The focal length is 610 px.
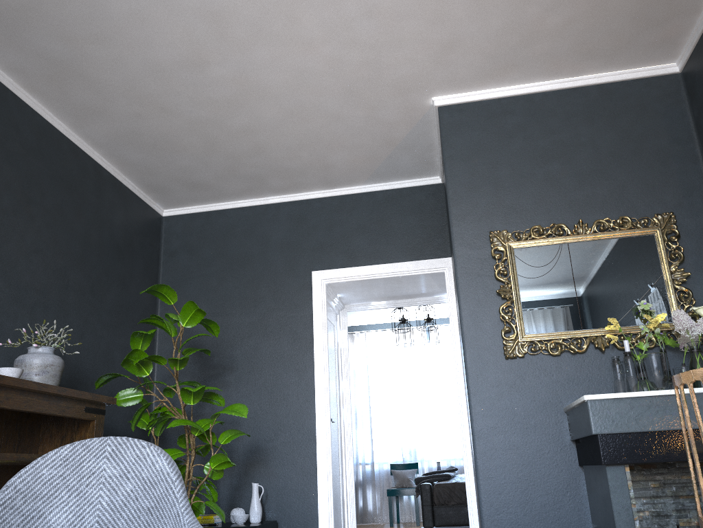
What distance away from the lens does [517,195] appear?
3.72 metres

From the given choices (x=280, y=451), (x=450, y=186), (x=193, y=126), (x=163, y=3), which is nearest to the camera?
(x=163, y=3)

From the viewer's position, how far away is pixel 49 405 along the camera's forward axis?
3054mm

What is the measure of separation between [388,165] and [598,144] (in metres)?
1.66

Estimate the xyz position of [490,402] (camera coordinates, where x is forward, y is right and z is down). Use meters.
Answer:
(3.38, 0.77, 0.72)

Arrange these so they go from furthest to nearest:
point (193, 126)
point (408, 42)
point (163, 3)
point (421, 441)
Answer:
1. point (421, 441)
2. point (193, 126)
3. point (408, 42)
4. point (163, 3)

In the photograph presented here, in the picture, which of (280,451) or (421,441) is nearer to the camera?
(280,451)

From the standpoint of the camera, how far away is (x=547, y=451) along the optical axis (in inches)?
128

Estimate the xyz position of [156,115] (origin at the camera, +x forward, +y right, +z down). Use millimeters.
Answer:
(4050, -1295, -1049)

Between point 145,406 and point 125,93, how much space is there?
6.40 ft

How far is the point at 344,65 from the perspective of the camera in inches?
143

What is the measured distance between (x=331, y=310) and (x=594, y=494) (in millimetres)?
2996

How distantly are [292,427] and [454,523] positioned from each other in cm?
223

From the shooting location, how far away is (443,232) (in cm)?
494

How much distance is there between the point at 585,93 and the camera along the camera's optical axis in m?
3.84

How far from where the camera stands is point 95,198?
174 inches

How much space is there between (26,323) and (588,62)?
12.2ft

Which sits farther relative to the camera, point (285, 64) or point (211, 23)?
point (285, 64)

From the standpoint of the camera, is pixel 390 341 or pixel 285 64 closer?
pixel 285 64

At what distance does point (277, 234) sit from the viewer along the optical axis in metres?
5.20

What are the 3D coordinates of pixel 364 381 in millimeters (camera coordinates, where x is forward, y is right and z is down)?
(9299, 205, 1640)

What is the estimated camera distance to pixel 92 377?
416cm

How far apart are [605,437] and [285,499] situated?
262 centimetres
